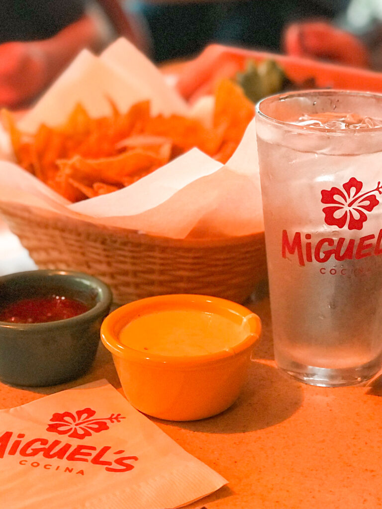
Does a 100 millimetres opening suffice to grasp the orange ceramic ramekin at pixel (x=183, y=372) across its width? yes
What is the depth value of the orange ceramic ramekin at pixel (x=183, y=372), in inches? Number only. 19.8
